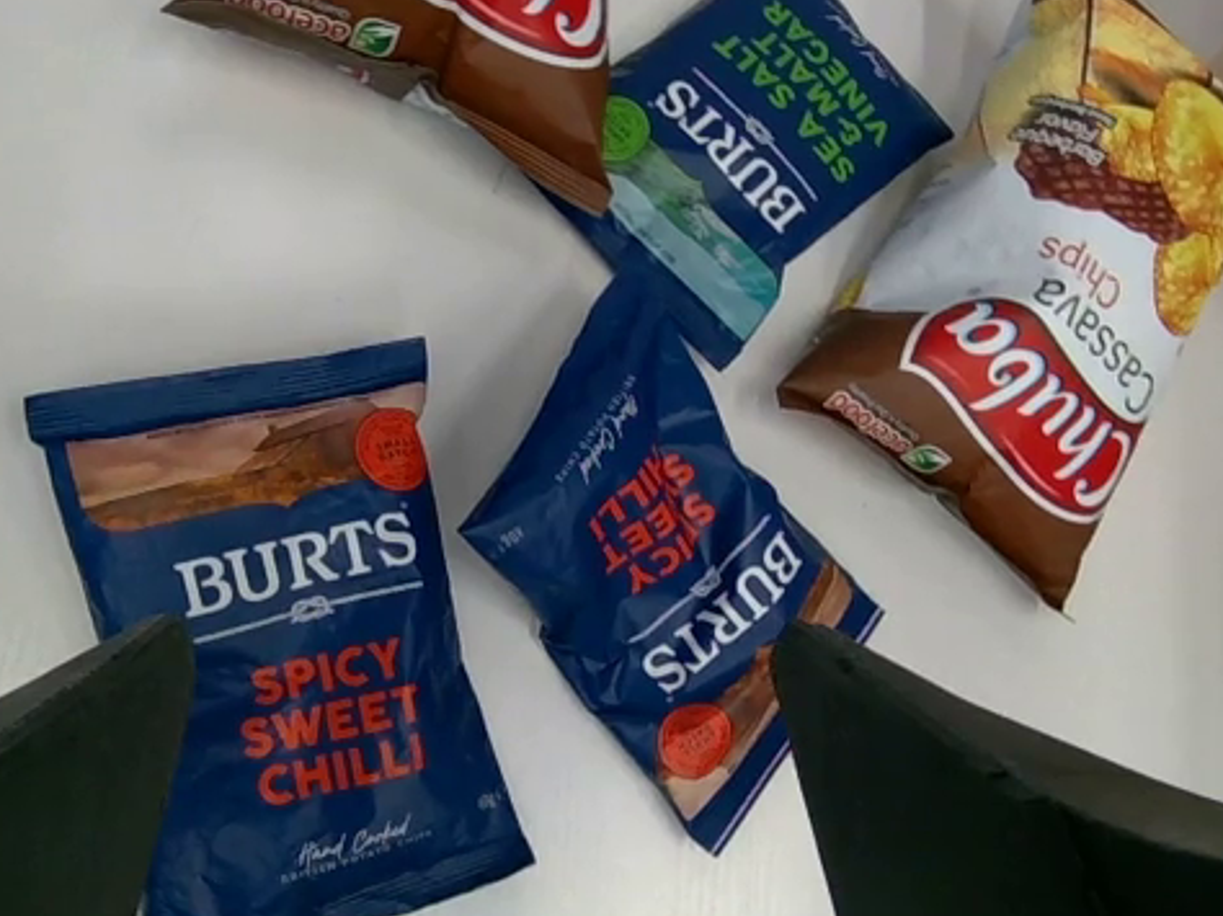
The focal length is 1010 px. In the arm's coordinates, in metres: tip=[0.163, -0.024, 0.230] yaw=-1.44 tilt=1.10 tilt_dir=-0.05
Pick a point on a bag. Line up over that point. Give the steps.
Bag: pixel (254, 501)
Going straight down, the gripper lands at: (292, 679)
Error right in the image ≈ -0.018 m
Error up in the image ≈ 0.057 m
Image right, in the arm's axes = (cos(yaw), sin(yaw)) = (cos(-1.44), sin(-1.44)) = (0.130, -0.991)
Image up, in the arm's axes = (-sin(yaw), cos(yaw)) = (0.991, 0.130)
Move = error right × image right + error up × image up = -0.018 × (0.130, -0.991) + 0.057 × (0.991, 0.130) = (0.054, 0.025) m
New position = tip + move = (0.163, -0.024) + (0.054, 0.025) = (0.217, 0.001) m
Distance to move = √(0.054² + 0.025²) = 0.060 m
Lined up before moving (within 0.02 m)? 0.060 ≥ 0.02, so no
